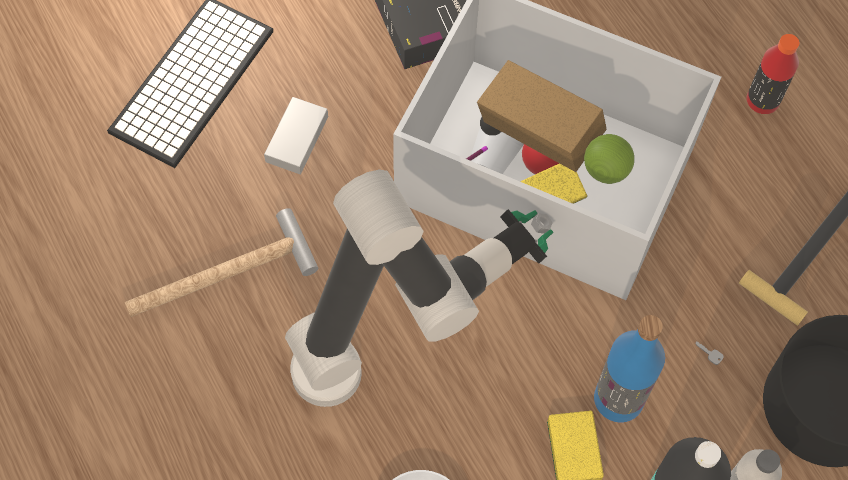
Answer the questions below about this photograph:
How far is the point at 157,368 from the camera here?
2139 millimetres

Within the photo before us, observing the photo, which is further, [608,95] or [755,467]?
[608,95]

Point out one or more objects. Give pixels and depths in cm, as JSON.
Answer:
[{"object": "keyboard", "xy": [190, 82], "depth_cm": 233.4}, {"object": "bottle", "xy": [758, 466], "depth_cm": 192.6}]

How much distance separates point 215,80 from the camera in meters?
2.336

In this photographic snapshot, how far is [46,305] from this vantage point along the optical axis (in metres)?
2.179

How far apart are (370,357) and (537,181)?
1.231ft

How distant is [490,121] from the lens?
7.136ft

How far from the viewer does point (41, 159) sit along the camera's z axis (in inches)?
89.98

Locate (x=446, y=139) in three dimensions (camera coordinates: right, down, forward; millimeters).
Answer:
(37, -164, 2308)

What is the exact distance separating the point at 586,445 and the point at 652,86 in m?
0.568

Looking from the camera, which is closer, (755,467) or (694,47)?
(755,467)

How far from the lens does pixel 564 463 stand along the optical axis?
205.7cm

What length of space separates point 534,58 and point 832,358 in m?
0.662

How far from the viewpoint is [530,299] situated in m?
2.195

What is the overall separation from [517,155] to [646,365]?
507 millimetres

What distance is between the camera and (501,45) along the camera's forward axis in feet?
7.516

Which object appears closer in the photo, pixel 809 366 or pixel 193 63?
pixel 809 366

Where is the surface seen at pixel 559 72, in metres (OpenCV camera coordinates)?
(0.219, -0.271, 2.283)
